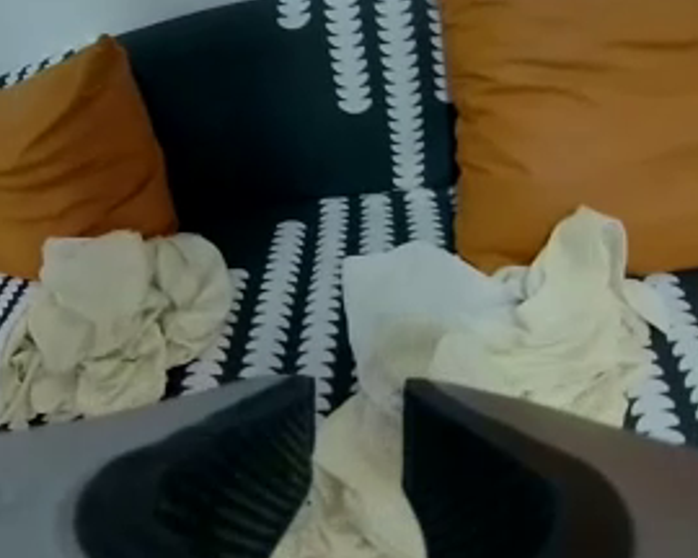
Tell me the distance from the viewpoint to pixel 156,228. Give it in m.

Roughly 0.549m.

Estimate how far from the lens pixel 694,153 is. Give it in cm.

That's 29.4cm.

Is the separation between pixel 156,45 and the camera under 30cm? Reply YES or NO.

NO.

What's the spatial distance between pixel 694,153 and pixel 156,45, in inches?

27.9in or so.

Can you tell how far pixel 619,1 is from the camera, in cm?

Looks like 28.1cm.

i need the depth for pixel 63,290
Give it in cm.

Roughly 41.0cm.

